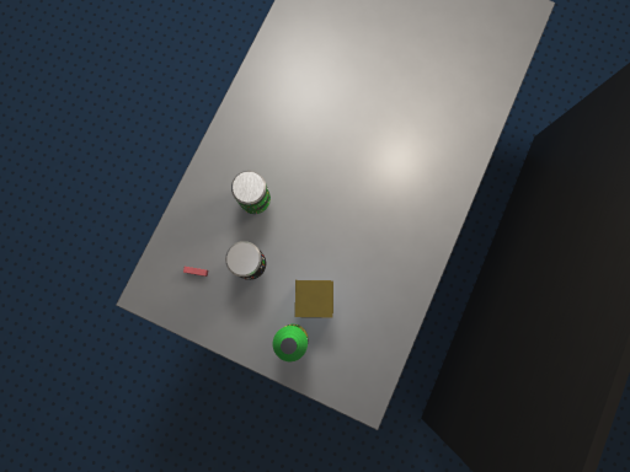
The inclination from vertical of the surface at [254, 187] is 90°.
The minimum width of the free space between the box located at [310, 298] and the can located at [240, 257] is 7.8 cm.
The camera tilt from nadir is 9°.
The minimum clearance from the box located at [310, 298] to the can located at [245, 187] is 18.0 cm.
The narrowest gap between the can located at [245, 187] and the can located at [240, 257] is 7.8 cm.
